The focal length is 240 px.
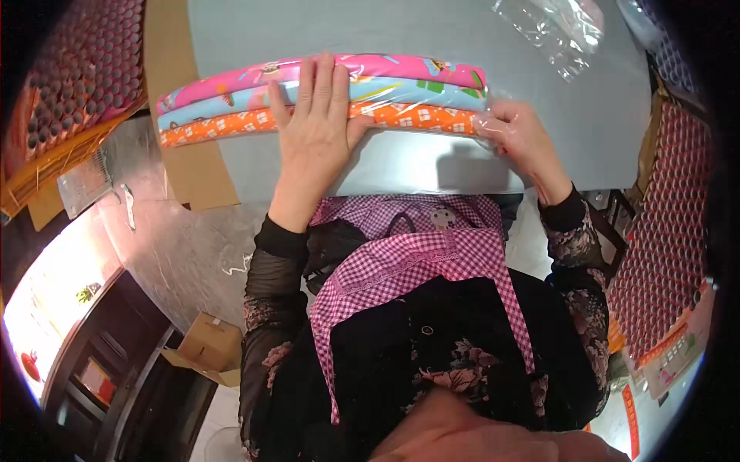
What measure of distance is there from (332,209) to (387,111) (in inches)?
7.57

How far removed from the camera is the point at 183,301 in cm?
138.4

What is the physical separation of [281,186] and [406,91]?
0.184m

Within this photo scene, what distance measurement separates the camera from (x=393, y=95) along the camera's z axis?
23.5 cm

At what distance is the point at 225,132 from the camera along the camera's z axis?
0.864ft

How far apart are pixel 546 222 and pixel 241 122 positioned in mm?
424

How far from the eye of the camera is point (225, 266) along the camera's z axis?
3.793 ft

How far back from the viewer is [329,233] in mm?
401

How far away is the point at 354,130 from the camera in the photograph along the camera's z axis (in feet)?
0.816

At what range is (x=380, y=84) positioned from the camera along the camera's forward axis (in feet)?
0.745

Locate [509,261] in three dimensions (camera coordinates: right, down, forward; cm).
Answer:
(67.5, 14.4, 91.4)

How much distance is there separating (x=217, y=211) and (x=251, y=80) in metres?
0.913

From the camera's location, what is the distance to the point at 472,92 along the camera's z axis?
0.707ft

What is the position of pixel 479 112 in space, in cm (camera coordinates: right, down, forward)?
(14.1, -13.8, 22.9)

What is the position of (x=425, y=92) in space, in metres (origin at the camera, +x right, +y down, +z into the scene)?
(0.073, -0.152, 0.226)

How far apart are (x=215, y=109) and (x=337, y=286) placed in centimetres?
27.5

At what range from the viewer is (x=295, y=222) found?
11.38 inches
